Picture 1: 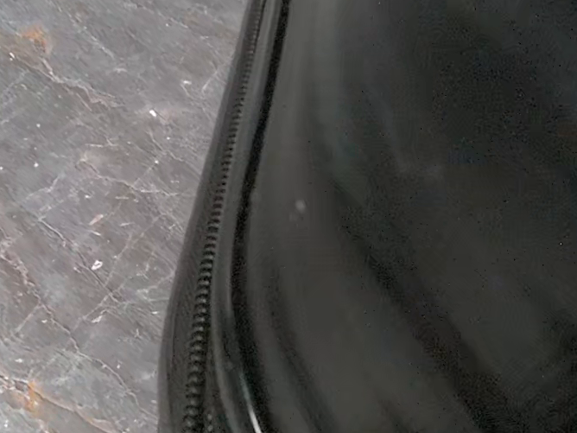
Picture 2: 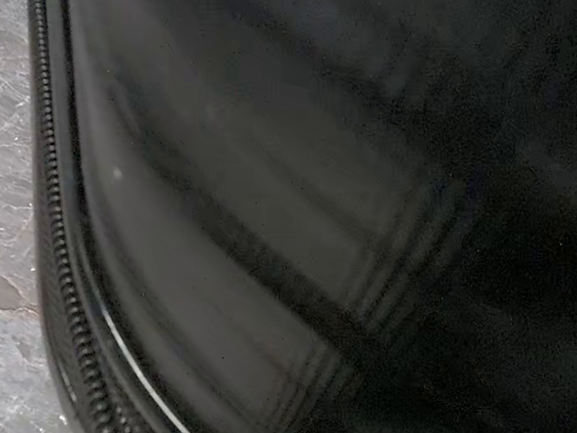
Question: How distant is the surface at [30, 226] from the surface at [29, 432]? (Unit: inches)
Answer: around 3.1 inches

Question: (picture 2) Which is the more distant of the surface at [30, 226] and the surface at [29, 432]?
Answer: the surface at [30, 226]

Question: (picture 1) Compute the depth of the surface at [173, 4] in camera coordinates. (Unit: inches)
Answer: around 13.4 inches

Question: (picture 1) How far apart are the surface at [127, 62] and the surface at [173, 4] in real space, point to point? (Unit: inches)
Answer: around 2.2 inches

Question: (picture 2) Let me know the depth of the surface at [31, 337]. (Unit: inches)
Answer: around 7.5 inches

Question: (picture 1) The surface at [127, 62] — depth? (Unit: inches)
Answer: around 11.9 inches

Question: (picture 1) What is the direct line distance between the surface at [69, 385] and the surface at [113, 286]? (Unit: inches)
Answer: around 1.7 inches

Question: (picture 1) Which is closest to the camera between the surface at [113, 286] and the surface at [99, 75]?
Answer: the surface at [113, 286]

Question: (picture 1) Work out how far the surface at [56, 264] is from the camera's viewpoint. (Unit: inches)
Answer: around 8.6 inches

